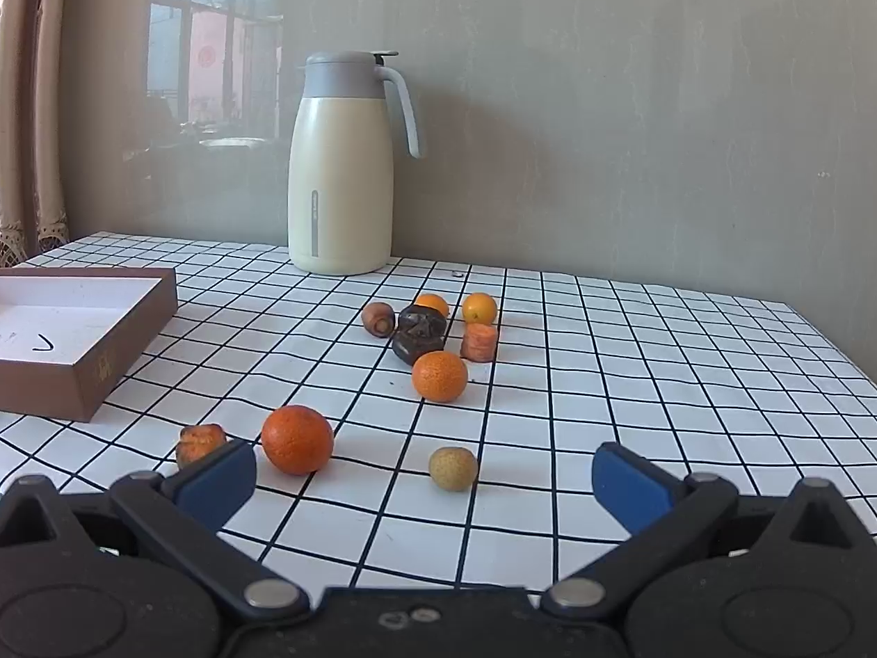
Any idea how wide the small yellow-green fruit @ 452,467 is? Answer in a sentence. Width-wise, the small yellow-green fruit @ 452,467 comes in at 28 millimetres.
